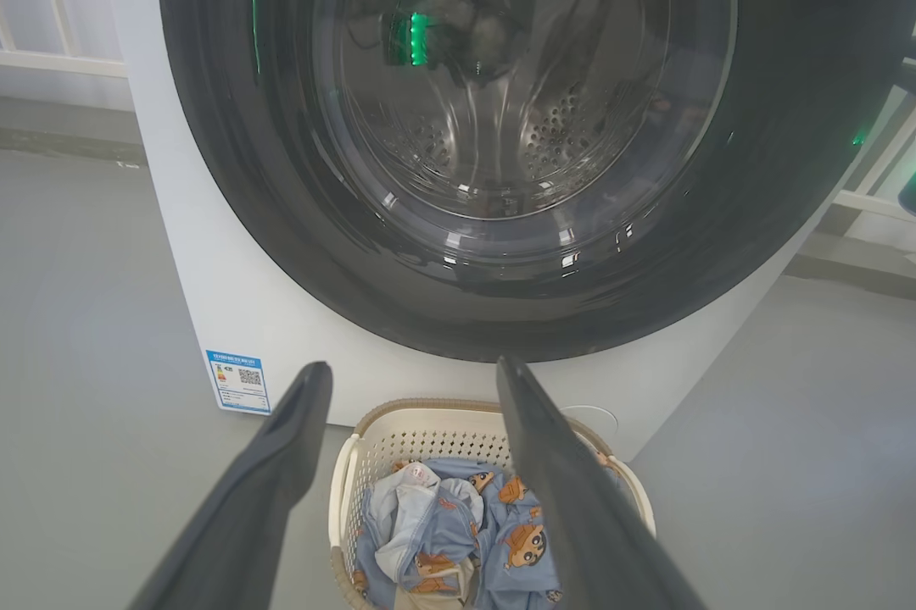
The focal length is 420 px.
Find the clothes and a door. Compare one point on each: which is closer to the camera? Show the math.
Clothes: at (470, 543), depth ≈ 42.8 cm
Door: at (265, 211), depth ≈ 34.0 cm
Depths: 34.0 < 42.8
Closer: door
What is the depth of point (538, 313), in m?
0.382
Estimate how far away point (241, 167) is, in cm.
31.8
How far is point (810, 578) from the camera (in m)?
0.483
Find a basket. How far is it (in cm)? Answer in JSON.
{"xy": [427, 406], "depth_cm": 47.5}
